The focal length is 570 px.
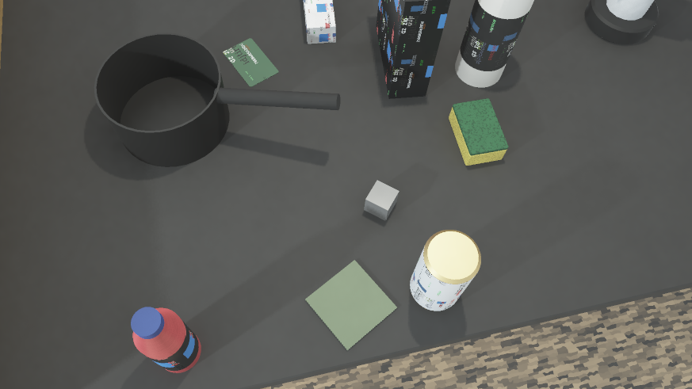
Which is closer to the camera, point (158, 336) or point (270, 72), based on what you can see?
point (158, 336)

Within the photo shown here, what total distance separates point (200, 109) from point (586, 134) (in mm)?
590

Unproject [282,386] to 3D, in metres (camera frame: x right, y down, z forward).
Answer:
(-0.163, 0.494, 1.455)

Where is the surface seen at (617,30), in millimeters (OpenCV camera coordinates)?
(443, -268, 925)

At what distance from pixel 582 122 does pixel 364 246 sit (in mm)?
401

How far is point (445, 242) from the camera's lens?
64.8 cm

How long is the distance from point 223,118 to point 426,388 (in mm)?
972

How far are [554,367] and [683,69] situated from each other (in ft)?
2.865

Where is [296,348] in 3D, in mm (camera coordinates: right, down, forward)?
(-62, 194, 708)

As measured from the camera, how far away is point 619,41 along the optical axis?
0.943 m

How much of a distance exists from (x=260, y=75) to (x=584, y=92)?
51.7cm

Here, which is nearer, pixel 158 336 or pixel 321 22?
pixel 158 336

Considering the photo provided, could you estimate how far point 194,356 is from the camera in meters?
0.678

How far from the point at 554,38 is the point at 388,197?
0.437m

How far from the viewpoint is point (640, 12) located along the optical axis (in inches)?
36.06

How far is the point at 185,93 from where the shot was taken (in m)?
0.872

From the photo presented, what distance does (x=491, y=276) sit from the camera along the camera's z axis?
76.0cm

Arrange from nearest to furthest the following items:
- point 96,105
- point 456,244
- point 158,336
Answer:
point 158,336 → point 456,244 → point 96,105

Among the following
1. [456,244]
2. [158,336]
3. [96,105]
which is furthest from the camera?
[96,105]

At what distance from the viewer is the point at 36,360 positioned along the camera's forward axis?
27.22 inches

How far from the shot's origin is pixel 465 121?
0.828m

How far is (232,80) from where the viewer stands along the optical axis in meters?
0.892
